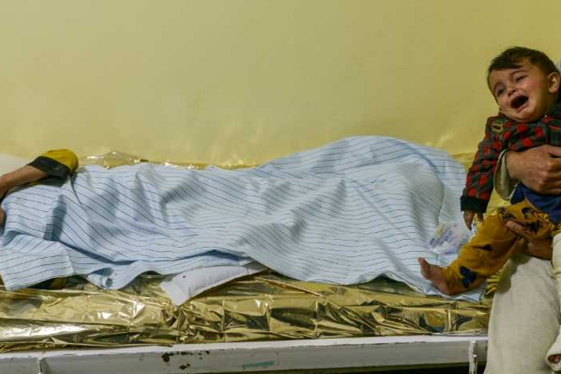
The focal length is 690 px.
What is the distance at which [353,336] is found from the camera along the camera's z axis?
1722 millimetres

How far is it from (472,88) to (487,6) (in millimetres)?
315

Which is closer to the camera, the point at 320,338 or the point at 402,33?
the point at 320,338

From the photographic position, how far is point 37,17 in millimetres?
2567

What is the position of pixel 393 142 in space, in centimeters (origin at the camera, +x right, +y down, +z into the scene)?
(40, -16, 247)

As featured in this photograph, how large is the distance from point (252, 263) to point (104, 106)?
1.14 meters

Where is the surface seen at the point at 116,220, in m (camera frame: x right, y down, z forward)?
(-0.49, 0.10, 2.05)

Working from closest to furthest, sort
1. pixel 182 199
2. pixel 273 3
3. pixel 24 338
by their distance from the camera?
pixel 24 338
pixel 182 199
pixel 273 3

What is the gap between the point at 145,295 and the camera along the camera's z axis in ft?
5.87

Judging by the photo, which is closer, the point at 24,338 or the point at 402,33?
the point at 24,338

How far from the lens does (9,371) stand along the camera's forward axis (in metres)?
1.68

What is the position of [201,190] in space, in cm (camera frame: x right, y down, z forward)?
(-25, 1, 221)

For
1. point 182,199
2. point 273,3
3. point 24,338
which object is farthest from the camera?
point 273,3

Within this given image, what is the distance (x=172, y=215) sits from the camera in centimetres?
208

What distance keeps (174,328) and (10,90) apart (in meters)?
1.40

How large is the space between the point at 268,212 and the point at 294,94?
743 millimetres

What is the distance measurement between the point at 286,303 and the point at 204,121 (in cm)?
116

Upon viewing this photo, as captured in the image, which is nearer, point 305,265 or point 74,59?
point 305,265

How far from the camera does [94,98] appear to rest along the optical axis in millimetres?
2667

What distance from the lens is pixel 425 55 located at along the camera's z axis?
2.69 metres

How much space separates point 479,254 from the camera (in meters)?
1.71

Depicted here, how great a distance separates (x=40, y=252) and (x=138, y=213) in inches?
12.8

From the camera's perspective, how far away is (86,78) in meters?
2.64
